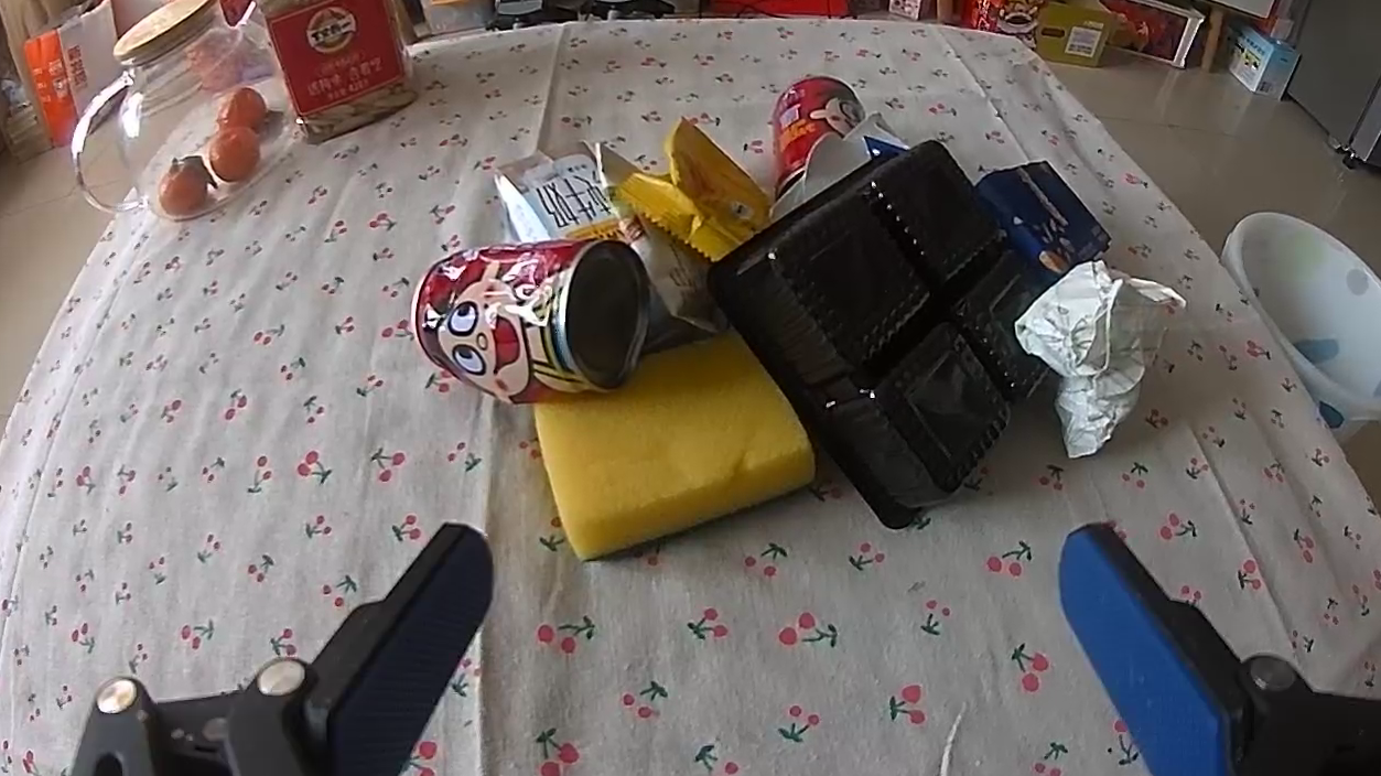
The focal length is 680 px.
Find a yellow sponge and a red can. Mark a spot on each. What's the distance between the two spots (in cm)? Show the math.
Yellow sponge: at (700, 435), depth ~ 22.2 cm
Red can: at (553, 316), depth ~ 20.1 cm
Difference across the image ~ 5.8 cm
Depth difference = 22.2 - 20.1 = 2.1 cm
Distance = sqrt(difference across the image**2 + depth difference**2) = sqrt(5.8**2 + 2.1**2) = 6.2 cm
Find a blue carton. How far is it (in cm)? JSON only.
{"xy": [1049, 226], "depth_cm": 28.3}
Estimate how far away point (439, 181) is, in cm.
34.5
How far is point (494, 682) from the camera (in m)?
0.183
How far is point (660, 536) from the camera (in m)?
0.218
